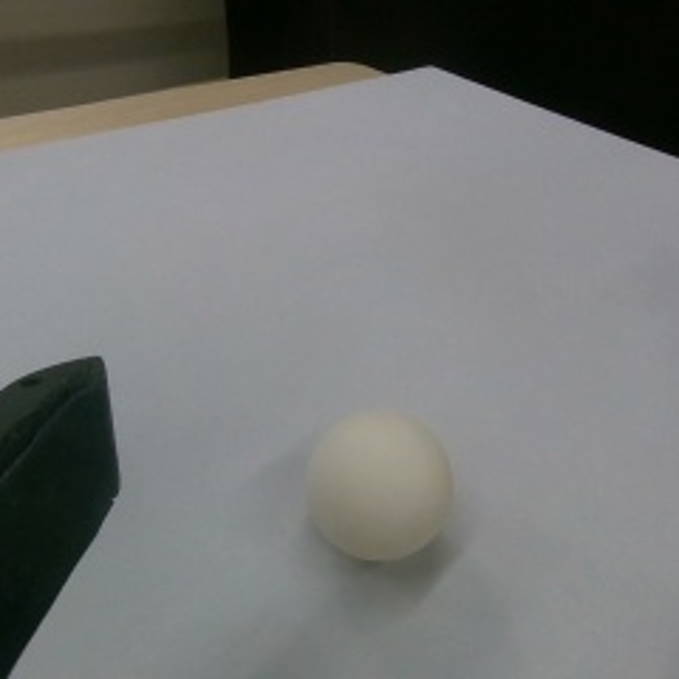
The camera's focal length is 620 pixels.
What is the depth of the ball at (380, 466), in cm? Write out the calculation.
Physical size ≈ 3.8 cm
Endpoints: (380, 411), (380, 561)
Size in the image = 561 - 411 = 150 px
Distance from the camera = focal length · physical size / size in the image = 620 · 3.8 / 150 = 15.7 cm
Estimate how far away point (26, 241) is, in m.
0.275
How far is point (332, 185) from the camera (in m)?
0.354
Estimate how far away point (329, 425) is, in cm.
21.2
